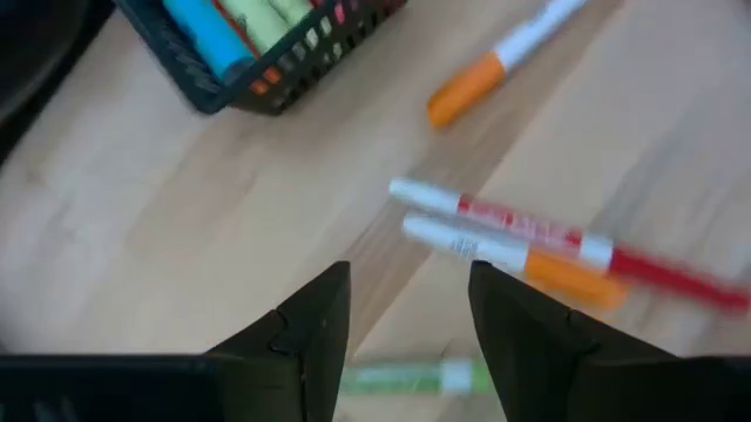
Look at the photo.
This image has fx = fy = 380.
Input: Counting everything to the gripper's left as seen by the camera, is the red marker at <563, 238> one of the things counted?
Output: no
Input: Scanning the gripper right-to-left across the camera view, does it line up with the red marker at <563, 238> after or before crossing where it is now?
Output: before
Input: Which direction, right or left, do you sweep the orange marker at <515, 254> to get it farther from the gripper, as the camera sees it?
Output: right
